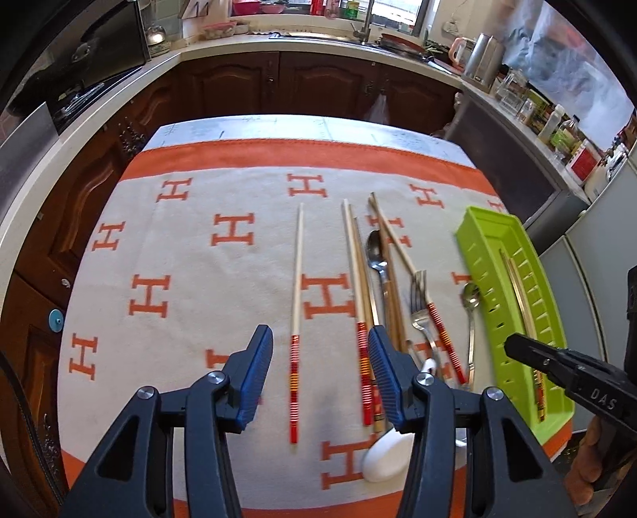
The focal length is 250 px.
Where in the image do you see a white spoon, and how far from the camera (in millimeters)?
[388,452], 151 millimeters

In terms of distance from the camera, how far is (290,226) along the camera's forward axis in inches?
10.18

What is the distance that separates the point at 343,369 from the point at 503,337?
0.571ft

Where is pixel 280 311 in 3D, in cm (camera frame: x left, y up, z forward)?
(3.2, -3.6, 21.1)

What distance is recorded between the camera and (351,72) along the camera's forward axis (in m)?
0.663

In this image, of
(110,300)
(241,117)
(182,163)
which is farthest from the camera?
(241,117)

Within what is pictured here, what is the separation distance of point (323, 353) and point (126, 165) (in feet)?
1.944

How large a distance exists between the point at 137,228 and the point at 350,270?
0.253 meters

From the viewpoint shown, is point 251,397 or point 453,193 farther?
point 453,193

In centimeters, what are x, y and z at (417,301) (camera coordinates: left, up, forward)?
(-10.2, -3.1, 23.1)

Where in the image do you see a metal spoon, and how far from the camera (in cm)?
[377, 255], 24.5 cm

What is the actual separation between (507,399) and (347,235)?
0.224 meters

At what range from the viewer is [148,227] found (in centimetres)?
23.6

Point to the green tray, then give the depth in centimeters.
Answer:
(484, 239), 23.0 centimeters

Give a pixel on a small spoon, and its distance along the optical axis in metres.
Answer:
[471,307], 0.233 metres

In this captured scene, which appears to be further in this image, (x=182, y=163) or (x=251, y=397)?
(x=182, y=163)

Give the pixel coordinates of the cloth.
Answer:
[191, 255]

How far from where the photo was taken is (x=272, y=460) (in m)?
0.146

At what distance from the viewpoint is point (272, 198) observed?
0.277 meters

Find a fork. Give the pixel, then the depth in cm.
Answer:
[420, 303], 23.1 cm

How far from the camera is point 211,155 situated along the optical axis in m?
0.309

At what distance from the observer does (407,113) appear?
0.815 metres

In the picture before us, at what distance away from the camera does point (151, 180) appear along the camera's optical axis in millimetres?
275
